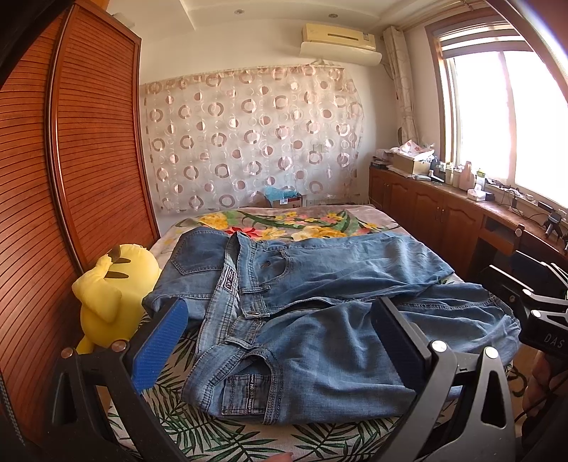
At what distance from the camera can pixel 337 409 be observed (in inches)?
6.72

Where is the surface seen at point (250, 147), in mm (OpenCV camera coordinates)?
(-267, -858, 1937)

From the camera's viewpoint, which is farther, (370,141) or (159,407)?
(370,141)

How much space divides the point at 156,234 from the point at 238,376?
126.4 cm

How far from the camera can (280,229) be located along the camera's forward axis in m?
1.302

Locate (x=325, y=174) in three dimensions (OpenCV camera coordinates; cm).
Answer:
(46.3, -64.5, 210.2)

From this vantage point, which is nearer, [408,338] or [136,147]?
[408,338]

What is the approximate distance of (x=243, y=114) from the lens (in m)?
1.799

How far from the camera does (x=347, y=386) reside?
0.636 ft

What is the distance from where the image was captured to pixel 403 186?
165.7 cm

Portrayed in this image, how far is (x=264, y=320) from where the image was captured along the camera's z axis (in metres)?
0.314

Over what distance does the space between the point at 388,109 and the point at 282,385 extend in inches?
102.53

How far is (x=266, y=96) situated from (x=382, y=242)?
1.850 m

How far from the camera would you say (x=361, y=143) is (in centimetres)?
202.2

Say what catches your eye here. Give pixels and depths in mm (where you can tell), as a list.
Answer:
- wooden wardrobe [89, 171]
- jeans [320, 309]: 326 mm
- bed [249, 432]
- yellow plush toy [114, 302]: 444 mm

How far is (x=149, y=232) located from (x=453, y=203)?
1.954m

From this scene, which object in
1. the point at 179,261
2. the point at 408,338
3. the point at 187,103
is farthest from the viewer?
the point at 187,103

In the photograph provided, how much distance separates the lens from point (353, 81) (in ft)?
5.694
